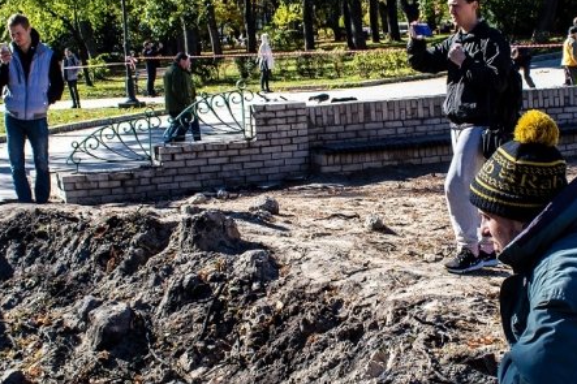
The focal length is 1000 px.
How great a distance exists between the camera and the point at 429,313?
4.69 metres

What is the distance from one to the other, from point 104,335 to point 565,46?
16.0m

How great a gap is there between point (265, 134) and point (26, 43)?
2571mm

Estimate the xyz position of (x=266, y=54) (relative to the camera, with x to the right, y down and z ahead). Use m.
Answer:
(-0.53, -3.41, 24.86)

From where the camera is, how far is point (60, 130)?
63.0 feet

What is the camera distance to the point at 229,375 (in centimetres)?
493

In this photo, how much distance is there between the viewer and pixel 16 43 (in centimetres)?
896

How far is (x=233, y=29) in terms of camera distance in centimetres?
5061

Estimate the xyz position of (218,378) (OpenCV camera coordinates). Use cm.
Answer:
(-34, 92, 495)

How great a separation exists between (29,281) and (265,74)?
698 inches

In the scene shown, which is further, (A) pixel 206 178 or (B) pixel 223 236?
(A) pixel 206 178

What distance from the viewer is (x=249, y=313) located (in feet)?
17.4

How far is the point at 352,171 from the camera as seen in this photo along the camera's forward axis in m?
10.6

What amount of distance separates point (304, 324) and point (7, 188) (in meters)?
7.66

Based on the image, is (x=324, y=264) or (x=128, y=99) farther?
(x=128, y=99)

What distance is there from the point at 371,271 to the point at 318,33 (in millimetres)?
47997

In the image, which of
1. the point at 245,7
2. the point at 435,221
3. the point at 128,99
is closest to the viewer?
the point at 435,221

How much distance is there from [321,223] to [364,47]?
28081mm

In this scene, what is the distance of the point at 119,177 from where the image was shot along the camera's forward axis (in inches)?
388

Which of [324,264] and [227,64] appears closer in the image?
[324,264]

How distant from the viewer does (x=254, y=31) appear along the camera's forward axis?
4633 cm

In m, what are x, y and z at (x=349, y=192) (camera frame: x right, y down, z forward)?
(0.60, 0.00, 9.62)

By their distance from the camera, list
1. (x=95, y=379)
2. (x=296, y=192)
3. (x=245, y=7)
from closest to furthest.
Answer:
(x=95, y=379), (x=296, y=192), (x=245, y=7)
